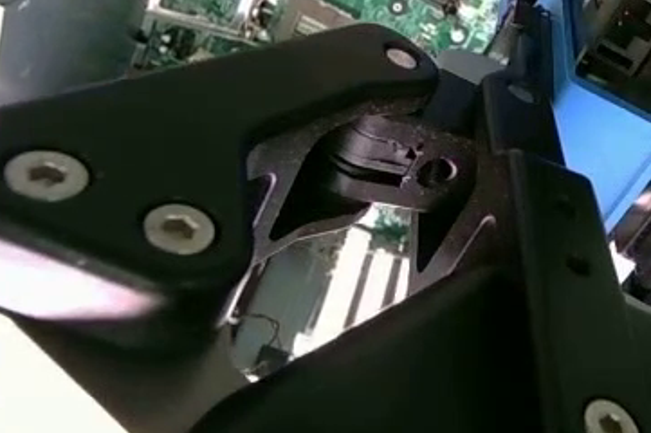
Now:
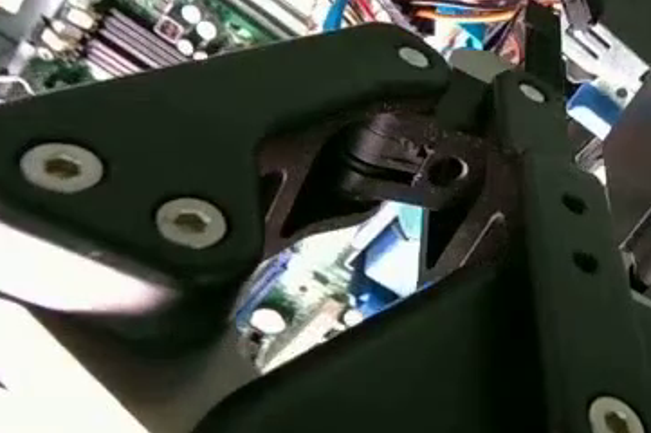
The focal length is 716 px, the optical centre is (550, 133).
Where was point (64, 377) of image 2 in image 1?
on the gripper
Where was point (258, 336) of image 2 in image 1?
hidden
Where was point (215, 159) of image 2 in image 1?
on the gripper
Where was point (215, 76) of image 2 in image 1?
on the gripper
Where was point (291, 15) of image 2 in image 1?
out of view
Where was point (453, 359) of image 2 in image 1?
on the gripper
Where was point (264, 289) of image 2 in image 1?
hidden
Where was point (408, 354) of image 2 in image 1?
on the gripper
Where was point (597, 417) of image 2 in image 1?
on the gripper
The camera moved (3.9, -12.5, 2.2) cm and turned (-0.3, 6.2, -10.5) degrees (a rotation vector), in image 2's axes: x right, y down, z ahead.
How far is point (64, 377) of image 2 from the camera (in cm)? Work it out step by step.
In image 1: it moves with the camera, so can't triangulate
Depth ≈ 6.3 cm
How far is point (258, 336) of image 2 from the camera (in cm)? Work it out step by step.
In image 1: hidden, so can't triangulate
Depth ≈ 43.8 cm
